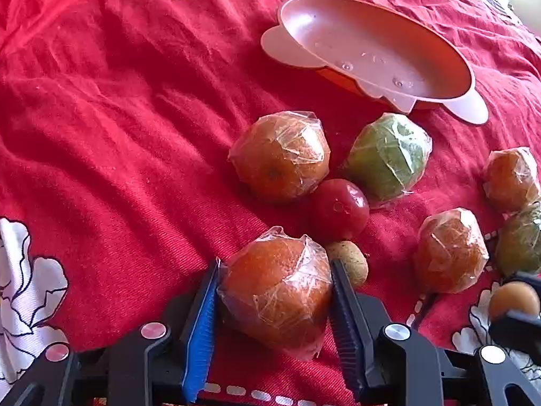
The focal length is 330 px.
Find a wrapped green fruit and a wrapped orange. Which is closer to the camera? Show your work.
Wrapped green fruit: pixel (388, 155), depth ≈ 14.3 cm
Wrapped orange: pixel (276, 296), depth ≈ 9.5 cm
Comparison: 9.5 < 14.3
Answer: wrapped orange
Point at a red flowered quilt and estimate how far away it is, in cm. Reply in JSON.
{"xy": [60, 107], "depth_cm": 14.5}
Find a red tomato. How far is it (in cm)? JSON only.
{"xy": [338, 208], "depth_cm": 13.6}
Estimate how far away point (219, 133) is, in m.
0.165
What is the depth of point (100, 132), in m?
0.140
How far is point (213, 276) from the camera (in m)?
0.105
